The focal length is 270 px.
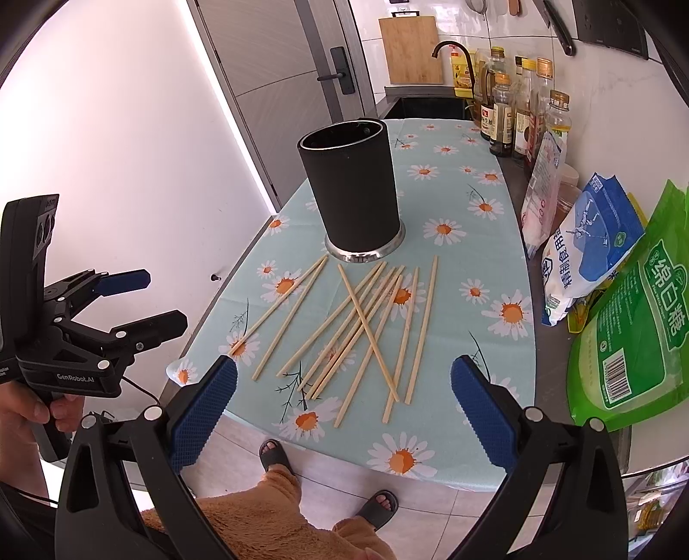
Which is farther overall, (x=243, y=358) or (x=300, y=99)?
(x=300, y=99)

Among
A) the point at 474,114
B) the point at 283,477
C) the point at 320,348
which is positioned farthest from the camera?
the point at 283,477

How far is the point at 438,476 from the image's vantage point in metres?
0.175

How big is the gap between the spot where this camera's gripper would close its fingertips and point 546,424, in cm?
9.7

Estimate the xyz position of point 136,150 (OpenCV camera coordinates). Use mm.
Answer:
(-1061, -701, 918)

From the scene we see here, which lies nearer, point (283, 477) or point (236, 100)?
point (283, 477)

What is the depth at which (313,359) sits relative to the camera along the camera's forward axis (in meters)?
0.282

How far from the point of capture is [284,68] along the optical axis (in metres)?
1.059

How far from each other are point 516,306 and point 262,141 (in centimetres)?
175.0

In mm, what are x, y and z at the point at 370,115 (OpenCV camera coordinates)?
(106, -634, 831)

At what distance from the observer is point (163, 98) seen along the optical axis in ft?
3.039

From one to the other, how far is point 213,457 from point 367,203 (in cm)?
138.4

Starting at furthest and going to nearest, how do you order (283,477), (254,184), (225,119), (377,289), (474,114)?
1. (254,184)
2. (225,119)
3. (283,477)
4. (474,114)
5. (377,289)

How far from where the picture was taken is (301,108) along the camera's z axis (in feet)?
4.147

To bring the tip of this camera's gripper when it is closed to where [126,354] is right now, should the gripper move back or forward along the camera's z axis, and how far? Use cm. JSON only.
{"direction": "back", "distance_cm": 2.3}

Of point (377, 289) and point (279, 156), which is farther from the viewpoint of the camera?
point (279, 156)

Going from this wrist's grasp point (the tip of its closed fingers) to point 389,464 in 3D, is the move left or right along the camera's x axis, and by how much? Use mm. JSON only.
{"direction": "right", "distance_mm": 41}

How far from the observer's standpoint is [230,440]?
1074mm

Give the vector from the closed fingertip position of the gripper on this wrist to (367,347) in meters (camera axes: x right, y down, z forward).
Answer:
(0.026, 0.029, 0.147)

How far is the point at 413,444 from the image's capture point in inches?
7.90

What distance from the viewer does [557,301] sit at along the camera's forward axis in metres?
0.219

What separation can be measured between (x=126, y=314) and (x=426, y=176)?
1481 mm

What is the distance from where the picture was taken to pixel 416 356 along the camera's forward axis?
25.5cm

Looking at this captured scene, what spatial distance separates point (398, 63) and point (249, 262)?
115.7 centimetres

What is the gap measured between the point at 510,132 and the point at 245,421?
0.698m

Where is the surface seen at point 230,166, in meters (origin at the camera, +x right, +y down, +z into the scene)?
(-0.754, -0.813, 1.547)

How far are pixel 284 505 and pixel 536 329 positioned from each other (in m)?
0.595
